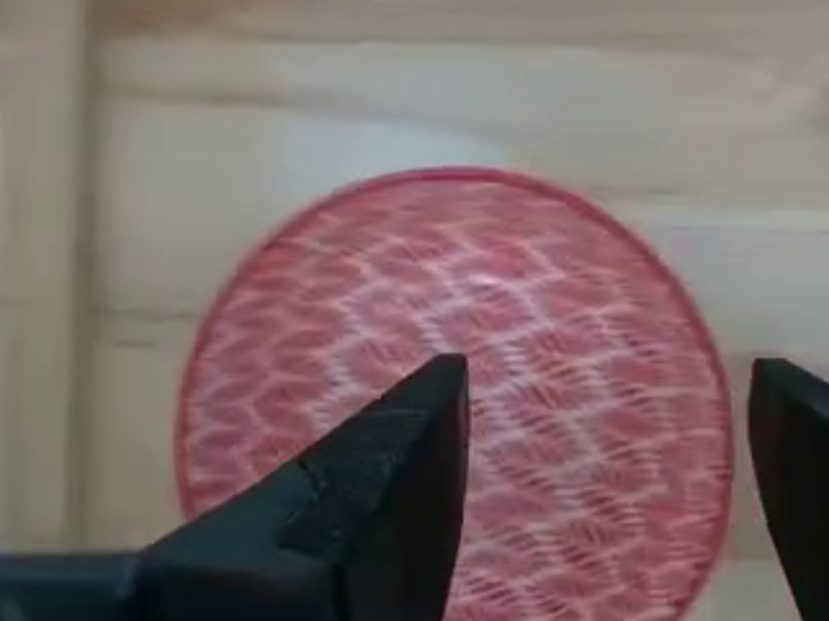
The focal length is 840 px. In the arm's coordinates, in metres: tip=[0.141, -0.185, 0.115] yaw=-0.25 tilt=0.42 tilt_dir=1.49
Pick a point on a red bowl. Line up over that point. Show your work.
Red bowl: pixel (572, 297)
Going straight down, the gripper lands at: (608, 339)
Gap right in the picture: about -0.010 m
Gap up in the picture: about 0.012 m
Picture right, in the arm's axes = (cos(yaw), sin(yaw)) = (cos(-0.25), sin(-0.25)) = (0.969, -0.247)
Picture up, in the arm's axes = (-sin(yaw), cos(yaw)) = (0.247, 0.969)
Move = gap right * picture right + gap up * picture up = -0.010 * (0.969, -0.247) + 0.012 * (0.247, 0.969) = (-0.007, 0.014) m
Target = tip + move = (0.141, -0.185) + (-0.007, 0.014) = (0.134, -0.171) m
Distance to move = sqrt((-0.007)^2 + 0.014^2) = 0.016 m
Lined up already (within 0.02 m)? 0.016 < 0.02, so yes
